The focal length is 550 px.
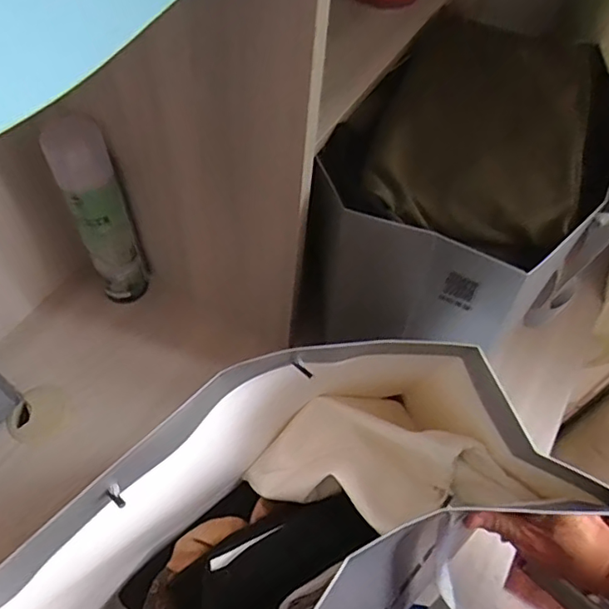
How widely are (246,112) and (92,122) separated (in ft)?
0.564

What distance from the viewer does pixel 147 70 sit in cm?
39.1

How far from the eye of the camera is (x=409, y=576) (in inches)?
15.68

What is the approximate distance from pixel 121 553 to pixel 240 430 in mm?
133

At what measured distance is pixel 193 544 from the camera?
0.427 m

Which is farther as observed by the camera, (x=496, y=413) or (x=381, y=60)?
(x=381, y=60)

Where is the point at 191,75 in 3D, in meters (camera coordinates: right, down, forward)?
(-0.076, -0.155, 0.371)

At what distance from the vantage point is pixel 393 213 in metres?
0.416

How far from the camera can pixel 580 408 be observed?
87.8cm

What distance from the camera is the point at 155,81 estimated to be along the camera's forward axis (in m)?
0.397

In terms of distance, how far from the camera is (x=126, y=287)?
2.003ft

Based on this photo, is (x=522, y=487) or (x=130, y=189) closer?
(x=522, y=487)

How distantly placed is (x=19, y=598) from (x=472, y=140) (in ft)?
1.582

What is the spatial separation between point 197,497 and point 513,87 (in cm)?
43.3

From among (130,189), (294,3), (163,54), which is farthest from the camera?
(130,189)

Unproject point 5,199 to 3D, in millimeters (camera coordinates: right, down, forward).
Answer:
(-276, -97, 507)

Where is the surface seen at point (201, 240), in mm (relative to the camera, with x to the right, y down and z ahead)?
(-99, -62, 530)

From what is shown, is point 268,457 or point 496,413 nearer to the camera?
point 496,413

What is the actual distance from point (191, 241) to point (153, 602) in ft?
1.031

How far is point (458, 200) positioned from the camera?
0.417 meters

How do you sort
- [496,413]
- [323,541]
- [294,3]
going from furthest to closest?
[323,541], [496,413], [294,3]

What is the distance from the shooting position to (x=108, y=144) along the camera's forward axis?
0.494 m

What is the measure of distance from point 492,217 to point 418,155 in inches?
2.92
